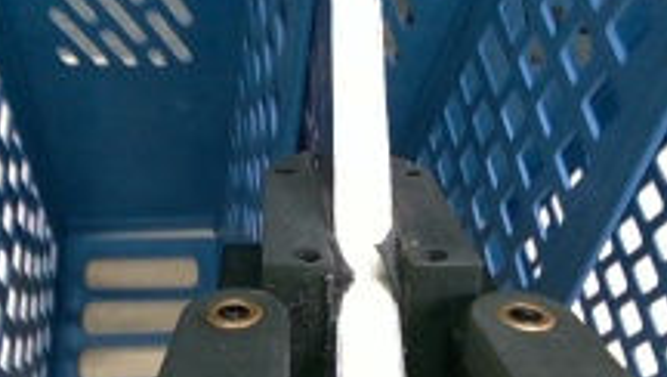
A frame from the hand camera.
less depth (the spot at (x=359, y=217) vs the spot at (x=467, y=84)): spot at (x=359, y=217)
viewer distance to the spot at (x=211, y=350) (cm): 6.7
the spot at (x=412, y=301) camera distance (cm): 8.2
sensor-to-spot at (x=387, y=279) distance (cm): 8.4
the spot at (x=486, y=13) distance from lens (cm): 23.3
